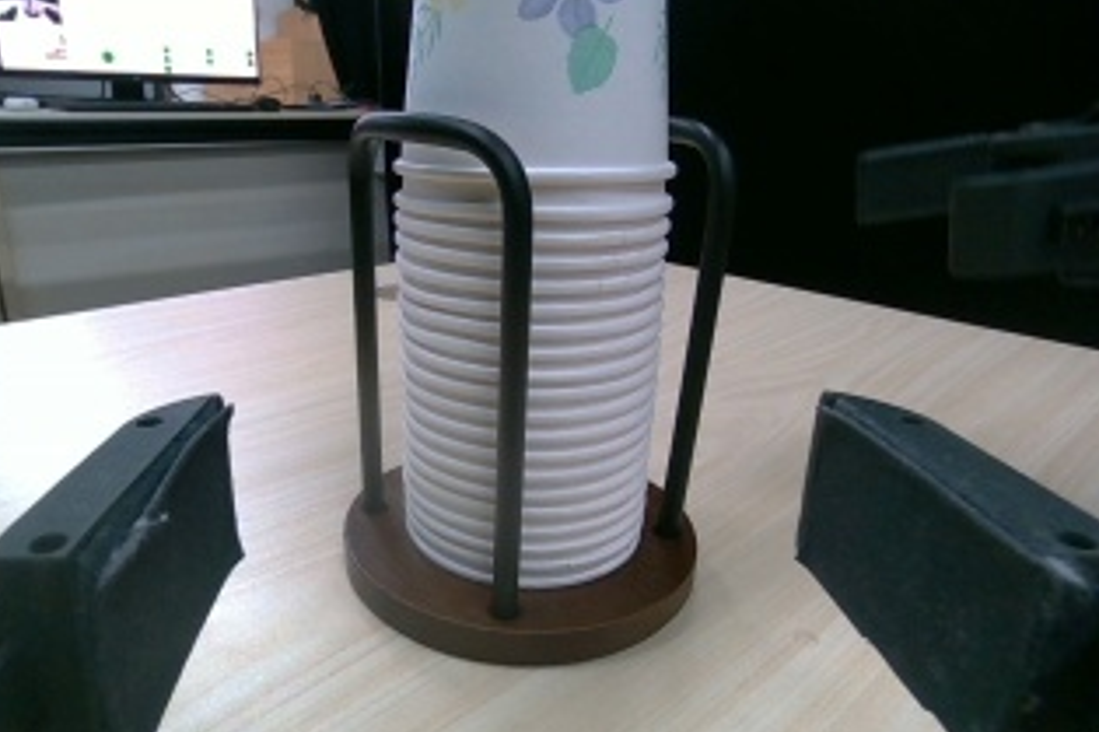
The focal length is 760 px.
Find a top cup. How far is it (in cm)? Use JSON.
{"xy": [540, 40], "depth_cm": 16.1}
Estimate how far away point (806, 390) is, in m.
0.378
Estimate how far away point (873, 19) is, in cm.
71.7
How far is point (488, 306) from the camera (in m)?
0.179
